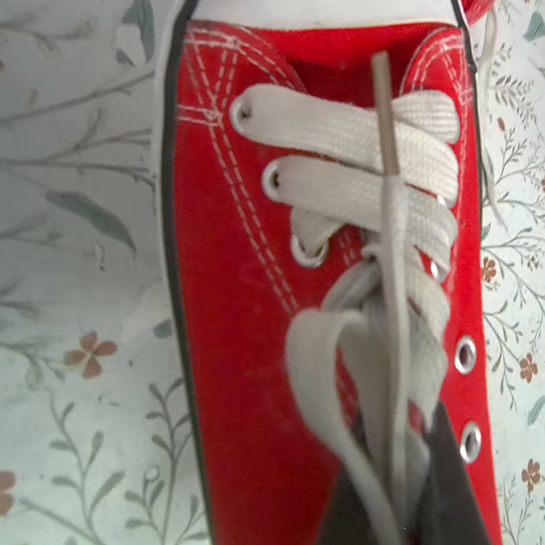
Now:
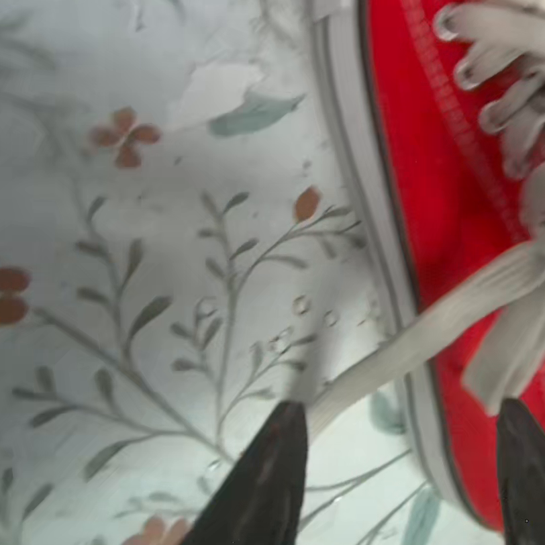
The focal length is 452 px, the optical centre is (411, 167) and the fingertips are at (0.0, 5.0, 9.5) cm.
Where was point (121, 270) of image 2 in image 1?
[85, 457]
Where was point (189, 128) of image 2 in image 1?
[139, 336]
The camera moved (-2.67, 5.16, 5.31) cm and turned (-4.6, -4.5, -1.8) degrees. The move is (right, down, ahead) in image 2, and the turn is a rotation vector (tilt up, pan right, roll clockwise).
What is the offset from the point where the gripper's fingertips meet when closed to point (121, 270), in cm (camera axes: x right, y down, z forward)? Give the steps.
Match in image 1: (85, 457)
Lens distortion: small, but non-square pixels can throw off triangulation
Estimated depth ≈ 11.4 cm
Right of the camera ≈ -7.3 cm
Down from the camera ≈ 2.4 cm
From the fingertips = (right, down, depth) − fingertips = (-7.3, 2.4, 11.4) − (0.0, 5.0, 9.5) = (-7.3, -2.6, 1.9) cm
Is that point where the fingertips would close? no
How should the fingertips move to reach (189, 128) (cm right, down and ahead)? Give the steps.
Match in image 1: (139, 336)
Lens distortion: small, but non-square pixels can throw off triangulation
Estimated depth ≈ 12.3 cm
Right of the camera = (x − centre x) × depth / focal length = (189 − 411) × 12.3 / 452 = -6.0 cm
Down from the camera = (y − centre y) × depth / focal length = (128 − 167) × 12.3 / 452 = -1.1 cm
From the fingertips = (right, down, depth) − fingertips = (-6.0, -1.1, 12.3) − (0.0, 5.0, 9.5) = (-6.0, -6.1, 2.8) cm
Is that point where the fingertips would close? no
